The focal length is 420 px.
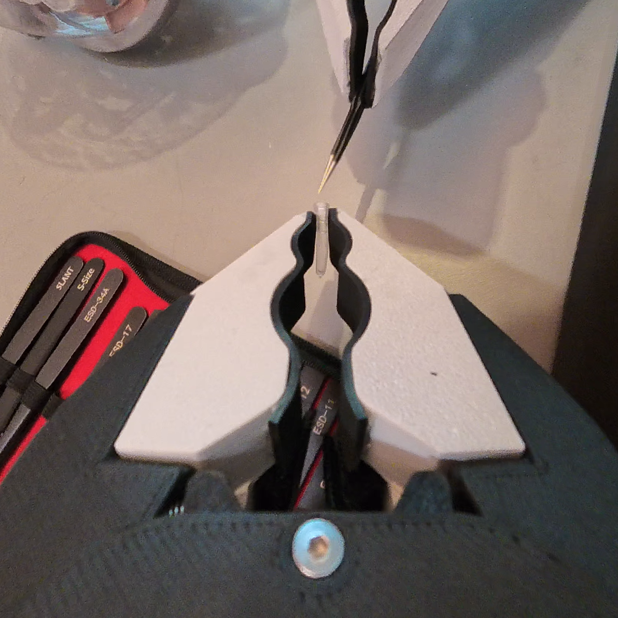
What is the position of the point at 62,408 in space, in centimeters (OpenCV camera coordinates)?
(-4.1, 1.6, 7.4)

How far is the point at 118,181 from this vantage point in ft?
0.741

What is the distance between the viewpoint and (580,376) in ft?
0.477

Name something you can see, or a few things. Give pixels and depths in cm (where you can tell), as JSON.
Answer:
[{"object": "small clear cap", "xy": [320, 238]}, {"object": "red case", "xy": [2, 380], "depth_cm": 20.1}]

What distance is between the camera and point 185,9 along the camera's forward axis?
242 mm

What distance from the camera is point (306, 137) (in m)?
0.204

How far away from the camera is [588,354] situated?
0.146 meters

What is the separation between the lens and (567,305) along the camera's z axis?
0.158m

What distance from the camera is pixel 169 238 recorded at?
21.1 cm

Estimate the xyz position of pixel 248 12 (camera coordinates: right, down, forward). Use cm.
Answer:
(-3.6, -17.8, 23.0)

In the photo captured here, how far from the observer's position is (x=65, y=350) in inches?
7.84

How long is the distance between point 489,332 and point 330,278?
108mm

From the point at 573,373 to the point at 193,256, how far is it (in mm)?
168
